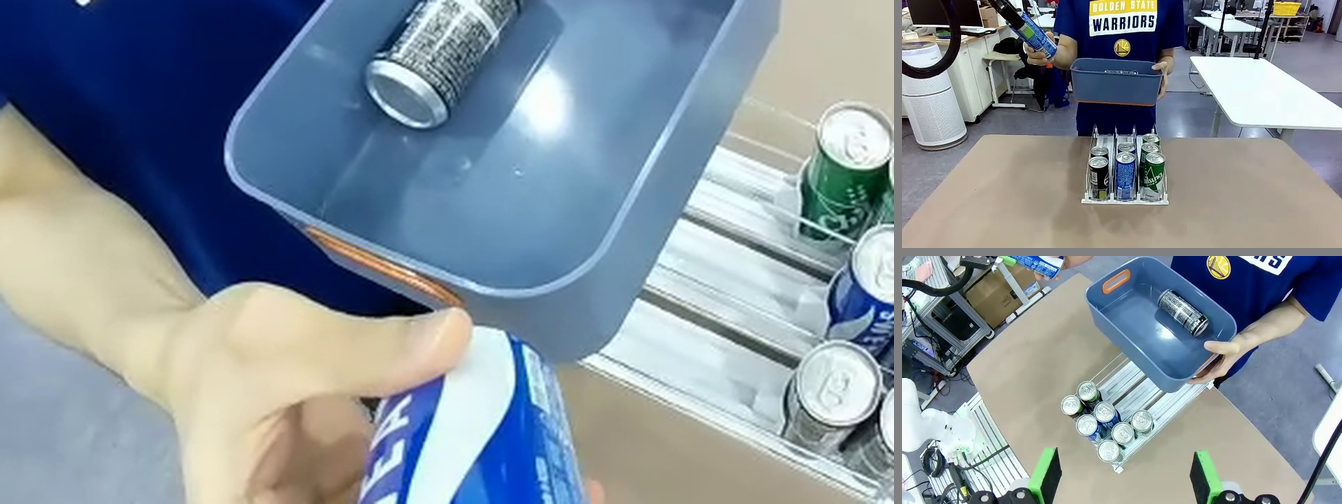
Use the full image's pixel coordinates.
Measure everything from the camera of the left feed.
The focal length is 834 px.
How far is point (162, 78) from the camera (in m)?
0.45
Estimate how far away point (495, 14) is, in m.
0.43
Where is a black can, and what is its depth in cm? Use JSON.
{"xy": [455, 24], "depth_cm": 42.2}
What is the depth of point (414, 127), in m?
0.46
